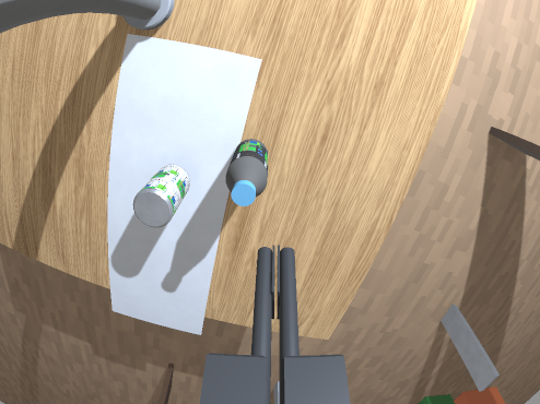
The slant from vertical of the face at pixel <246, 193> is 89 degrees.
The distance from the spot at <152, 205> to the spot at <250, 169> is 16 centimetres.
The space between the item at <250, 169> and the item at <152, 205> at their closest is 9 centimetres.
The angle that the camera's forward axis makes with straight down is 25 degrees.
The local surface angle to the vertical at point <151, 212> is 90 degrees.
